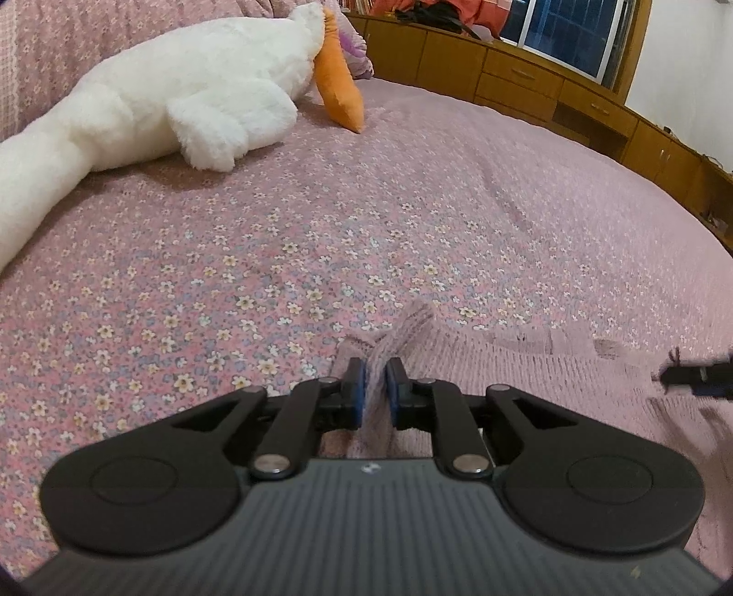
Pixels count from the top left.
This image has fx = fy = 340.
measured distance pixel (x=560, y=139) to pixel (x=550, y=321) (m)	1.205
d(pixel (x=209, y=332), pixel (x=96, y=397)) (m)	0.081
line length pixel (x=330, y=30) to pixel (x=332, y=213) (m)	0.472
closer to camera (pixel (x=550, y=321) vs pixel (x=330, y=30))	pixel (x=550, y=321)
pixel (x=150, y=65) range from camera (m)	0.257
